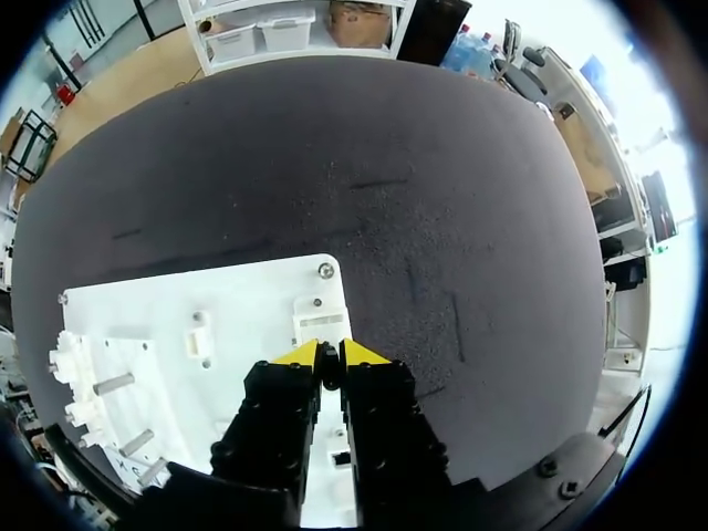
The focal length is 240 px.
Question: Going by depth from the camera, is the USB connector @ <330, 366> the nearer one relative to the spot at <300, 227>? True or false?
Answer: true

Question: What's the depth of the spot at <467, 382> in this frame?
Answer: 5.7 inches

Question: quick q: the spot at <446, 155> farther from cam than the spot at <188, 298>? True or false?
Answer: true

